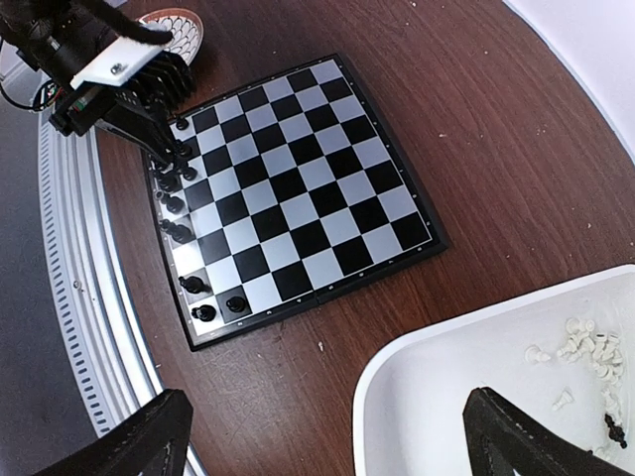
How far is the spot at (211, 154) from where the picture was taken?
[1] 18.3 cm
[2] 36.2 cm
2
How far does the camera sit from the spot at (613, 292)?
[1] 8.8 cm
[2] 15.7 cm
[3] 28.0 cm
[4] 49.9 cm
3
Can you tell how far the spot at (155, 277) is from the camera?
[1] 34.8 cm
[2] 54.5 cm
1
